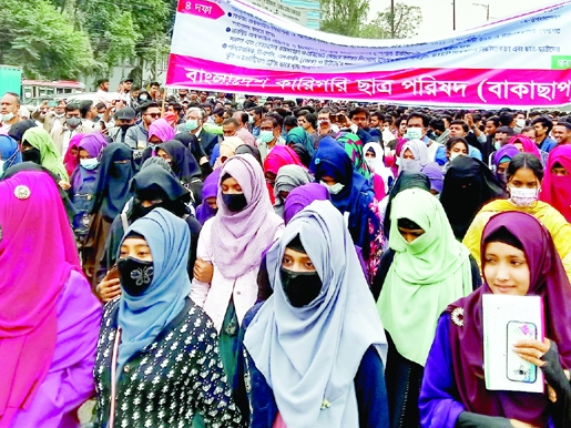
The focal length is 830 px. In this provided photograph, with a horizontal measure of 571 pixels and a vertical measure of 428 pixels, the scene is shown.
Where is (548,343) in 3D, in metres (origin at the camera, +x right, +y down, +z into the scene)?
(0.66, 0.32, 2.06)

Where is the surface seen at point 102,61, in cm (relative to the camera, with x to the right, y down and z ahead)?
(-713, -595, 3272)

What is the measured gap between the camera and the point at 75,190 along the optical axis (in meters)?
6.53

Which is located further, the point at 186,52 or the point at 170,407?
the point at 186,52

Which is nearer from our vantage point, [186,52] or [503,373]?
[503,373]

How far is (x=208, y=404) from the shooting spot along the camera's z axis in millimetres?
2793

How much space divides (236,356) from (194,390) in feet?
1.28

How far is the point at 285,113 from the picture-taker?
41.9ft

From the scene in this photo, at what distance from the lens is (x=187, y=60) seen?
23.8 ft

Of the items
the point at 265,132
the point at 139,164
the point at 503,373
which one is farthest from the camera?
the point at 265,132

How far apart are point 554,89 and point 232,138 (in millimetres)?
2667

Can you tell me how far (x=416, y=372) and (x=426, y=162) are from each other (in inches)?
175

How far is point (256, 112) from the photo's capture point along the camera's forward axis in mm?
12069

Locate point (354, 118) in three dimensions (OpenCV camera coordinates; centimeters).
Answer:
(89, -124, 1074)

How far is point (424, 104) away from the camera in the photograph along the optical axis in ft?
22.2

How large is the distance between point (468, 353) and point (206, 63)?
536 cm

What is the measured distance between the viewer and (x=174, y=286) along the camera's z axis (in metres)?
2.85

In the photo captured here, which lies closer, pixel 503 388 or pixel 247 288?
pixel 503 388

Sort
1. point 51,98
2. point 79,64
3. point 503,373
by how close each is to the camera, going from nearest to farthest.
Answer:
1. point 503,373
2. point 51,98
3. point 79,64

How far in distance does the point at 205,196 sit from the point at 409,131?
364cm

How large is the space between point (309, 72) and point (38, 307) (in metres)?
4.58

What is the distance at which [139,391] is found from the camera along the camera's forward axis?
2.72 metres

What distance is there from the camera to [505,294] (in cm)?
234
